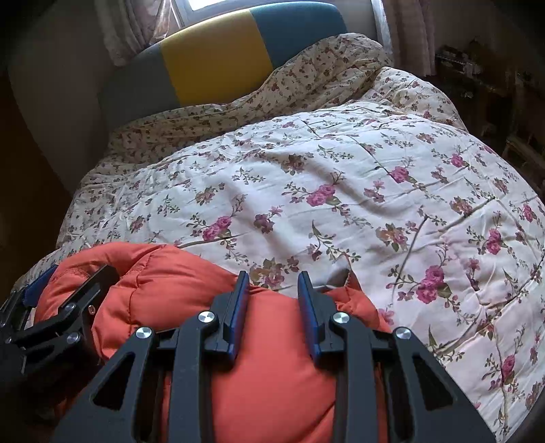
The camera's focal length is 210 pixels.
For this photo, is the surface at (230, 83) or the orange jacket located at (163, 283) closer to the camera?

It's the orange jacket located at (163, 283).

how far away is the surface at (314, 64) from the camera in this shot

Somewhere near 59.7 cm.

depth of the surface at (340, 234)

Maybe 15.3 cm.

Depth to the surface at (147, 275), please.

Around 10.1 cm.

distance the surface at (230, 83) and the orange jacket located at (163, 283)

That's roughly 77.0 cm.

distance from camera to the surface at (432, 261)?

Its depth is about 11.7 cm.

